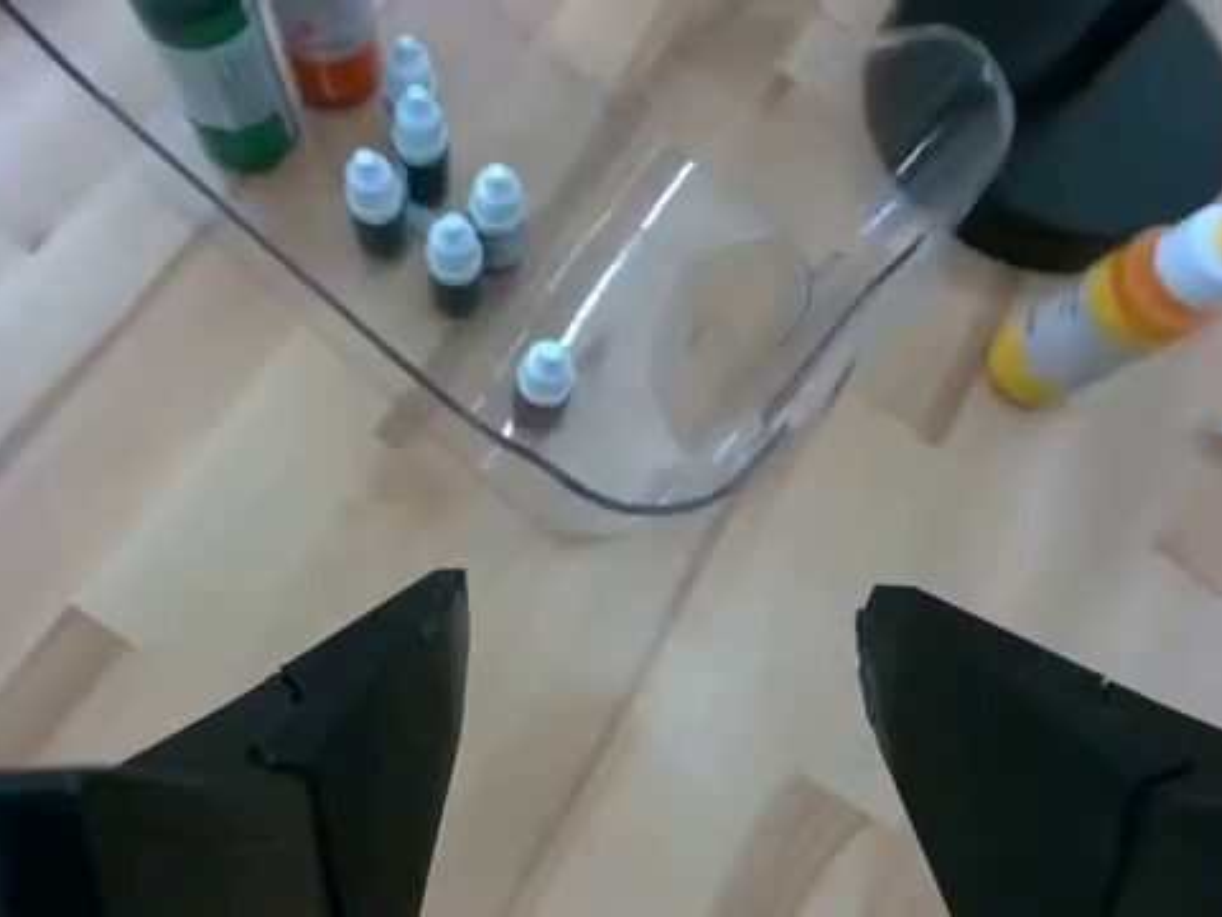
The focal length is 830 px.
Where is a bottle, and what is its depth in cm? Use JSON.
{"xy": [1154, 291], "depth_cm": 24.3}
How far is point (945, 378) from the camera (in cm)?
31.6
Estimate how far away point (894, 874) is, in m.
0.27
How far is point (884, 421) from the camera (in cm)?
30.9
